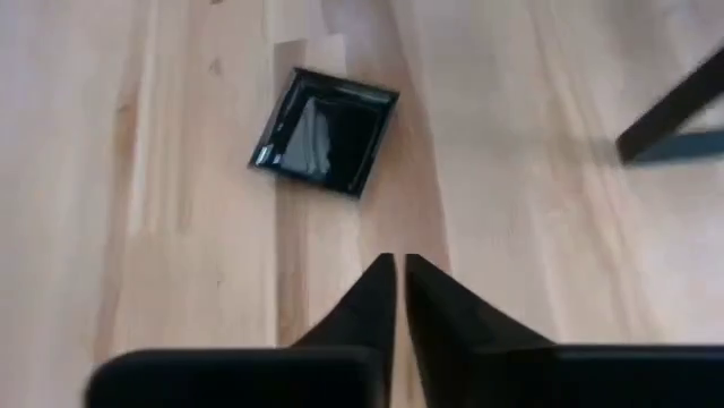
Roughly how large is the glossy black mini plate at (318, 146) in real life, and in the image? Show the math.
True size ~ 6.5 cm
Opposite edges: (273, 113), (379, 146)
Size in the image = sqrt((379 - 273)**2 + (146 - 113)**2) = 111 px
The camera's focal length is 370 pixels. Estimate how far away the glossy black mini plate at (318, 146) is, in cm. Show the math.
Depth = focal length * true size / size in the image = 370 * 6.5 / 111 = 21.7 cm
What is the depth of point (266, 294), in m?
0.19
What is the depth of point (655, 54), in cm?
19.7
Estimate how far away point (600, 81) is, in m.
0.20
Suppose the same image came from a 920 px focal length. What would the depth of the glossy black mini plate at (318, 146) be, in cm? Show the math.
Depth = focal length * true size / size in the image = 920 * 6.5 / 111 = 53.9 cm
